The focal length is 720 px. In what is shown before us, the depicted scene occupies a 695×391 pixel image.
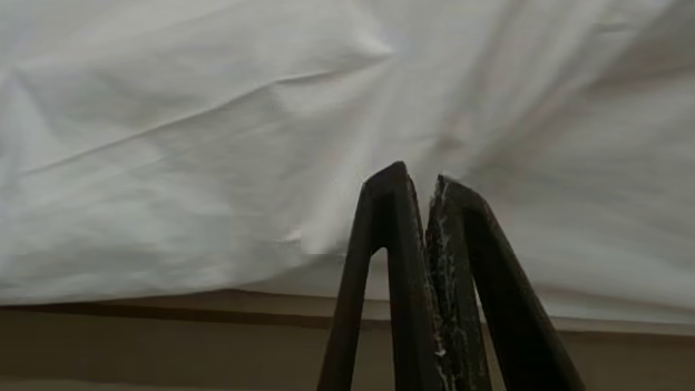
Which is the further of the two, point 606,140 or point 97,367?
point 97,367

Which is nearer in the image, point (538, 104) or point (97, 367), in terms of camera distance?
point (538, 104)

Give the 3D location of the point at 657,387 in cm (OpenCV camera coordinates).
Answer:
(37.5, 23.2, 84.1)

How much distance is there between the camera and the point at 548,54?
31.0cm

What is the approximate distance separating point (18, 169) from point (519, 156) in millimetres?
267

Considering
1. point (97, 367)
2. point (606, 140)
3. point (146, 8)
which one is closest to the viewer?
point (146, 8)

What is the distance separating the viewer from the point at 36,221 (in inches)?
13.41

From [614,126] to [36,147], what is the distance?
30.2 cm

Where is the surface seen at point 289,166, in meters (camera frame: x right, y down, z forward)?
(-0.024, -0.011, 0.295)

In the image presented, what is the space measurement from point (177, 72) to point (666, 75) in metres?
0.252

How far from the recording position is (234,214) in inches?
12.38

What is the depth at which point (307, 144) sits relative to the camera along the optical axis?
294mm

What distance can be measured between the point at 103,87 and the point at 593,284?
32.8cm

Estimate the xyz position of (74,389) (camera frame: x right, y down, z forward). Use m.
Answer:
(-0.327, 0.233, 0.859)

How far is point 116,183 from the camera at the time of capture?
1.085ft

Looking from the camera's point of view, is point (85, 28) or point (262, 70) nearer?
point (262, 70)

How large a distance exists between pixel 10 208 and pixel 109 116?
7.1 cm

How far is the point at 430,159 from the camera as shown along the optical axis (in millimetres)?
304

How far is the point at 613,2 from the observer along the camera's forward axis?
302 millimetres

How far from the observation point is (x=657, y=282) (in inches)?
18.36

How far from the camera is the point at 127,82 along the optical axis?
1.032ft

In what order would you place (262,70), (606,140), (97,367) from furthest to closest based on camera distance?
(97,367) > (606,140) > (262,70)

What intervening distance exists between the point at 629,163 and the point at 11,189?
33.1 centimetres
